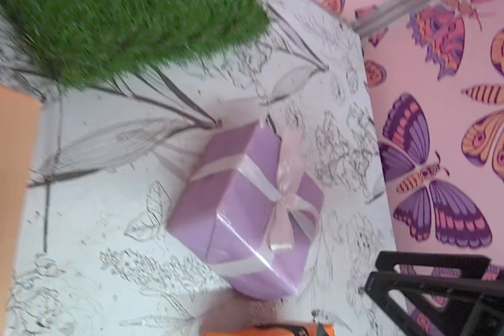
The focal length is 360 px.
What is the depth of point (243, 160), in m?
0.35
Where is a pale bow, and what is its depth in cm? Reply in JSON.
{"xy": [283, 206], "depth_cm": 37.1}
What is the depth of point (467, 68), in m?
0.69
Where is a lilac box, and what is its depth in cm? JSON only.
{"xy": [239, 206], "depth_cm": 33.2}
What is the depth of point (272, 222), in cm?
35.8
